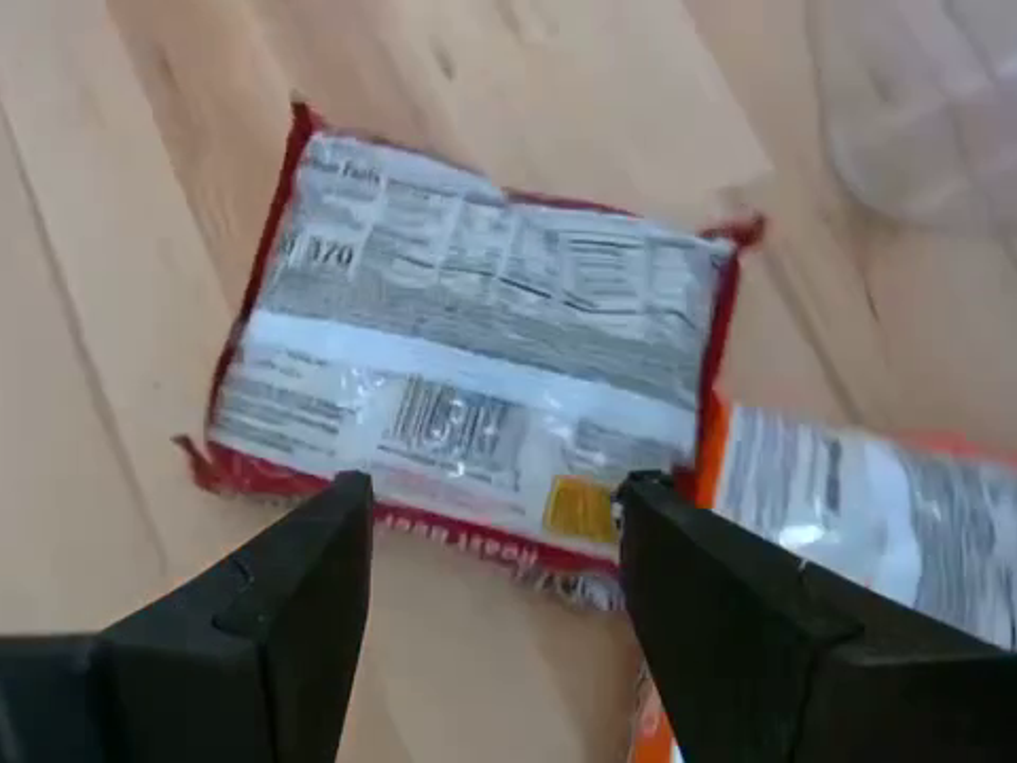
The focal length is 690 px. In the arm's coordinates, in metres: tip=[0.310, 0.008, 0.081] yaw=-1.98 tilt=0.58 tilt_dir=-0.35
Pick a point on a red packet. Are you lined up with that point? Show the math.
Red packet: at (475, 382)
Going straight down, the gripper lands at: (482, 513)
Error right in the picture ≈ -0.002 m
Error up in the picture ≈ 0.027 m
Picture right, in the arm's axes = (cos(yaw), sin(yaw)) = (cos(-1.98), sin(-1.98)) = (-0.398, -0.917)
Picture up, in the arm's axes = (-sin(yaw), cos(yaw)) = (0.917, -0.398)
Move = error right * picture right + error up * picture up = -0.002 * (-0.398, -0.917) + 0.027 * (0.917, -0.398) = (0.026, -0.009) m
Goal = tip + move = (0.310, 0.008) + (0.026, -0.009) = (0.336, -0.001) m
Distance to move = sqrt(0.026^2 + (-0.009)^2) = 0.028 m
Lined up (within 0.02 m)? 0.028 >= 0.02, so no
